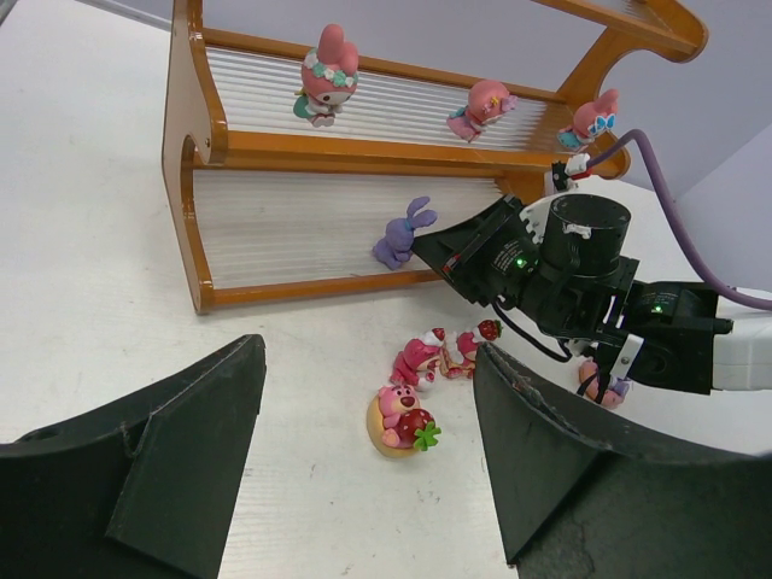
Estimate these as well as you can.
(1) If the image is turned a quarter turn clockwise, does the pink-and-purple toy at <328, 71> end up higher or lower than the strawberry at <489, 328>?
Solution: Higher
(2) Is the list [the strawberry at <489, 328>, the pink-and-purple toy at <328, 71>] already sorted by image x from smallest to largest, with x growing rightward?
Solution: No
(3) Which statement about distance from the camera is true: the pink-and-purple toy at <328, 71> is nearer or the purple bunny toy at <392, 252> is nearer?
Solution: The pink-and-purple toy is nearer
